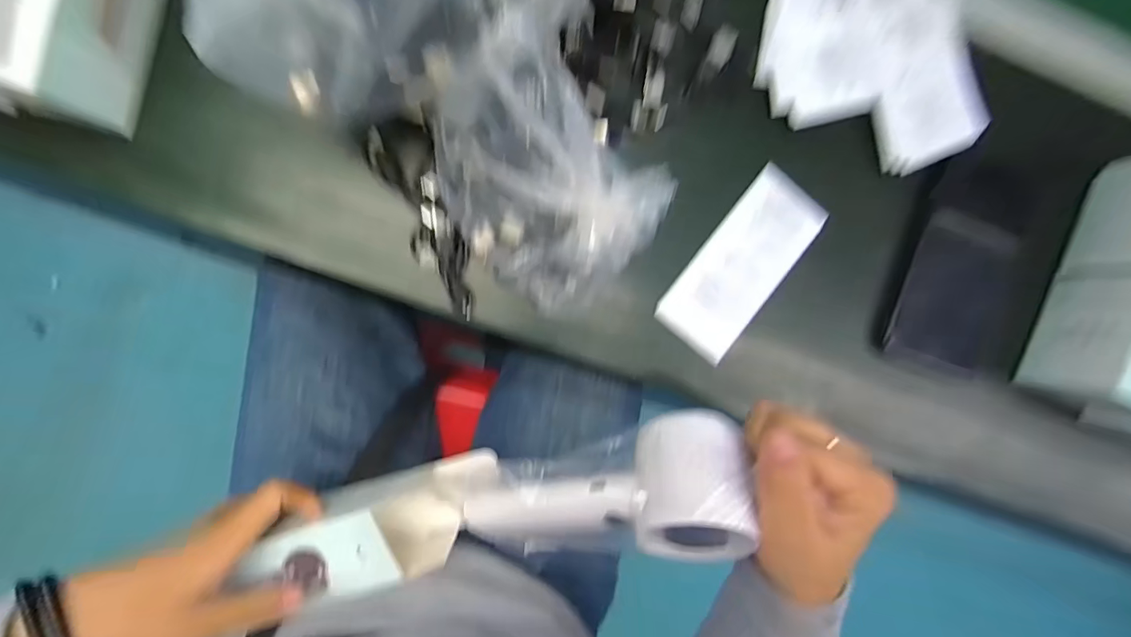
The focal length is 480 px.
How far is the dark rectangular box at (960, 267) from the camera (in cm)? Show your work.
Opposite edges: (990, 164), (936, 368)
Physical size ≈ 14.5 cm
Apparent size = √((990 − 936)² + (368 − 164)²) = 211 px
Distance = focal length × physical size ÷ apparent size = 480 × 14.5 ÷ 211 = 33.0 cm
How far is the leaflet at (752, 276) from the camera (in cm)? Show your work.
Opposite edges: (801, 188), (682, 339)
Physical size ≈ 12.9 cm
Apparent size = √((801 − 682)² + (339 − 188)²) = 192 px
Distance = focal length × physical size ÷ apparent size = 480 × 12.9 ÷ 192 = 32.2 cm
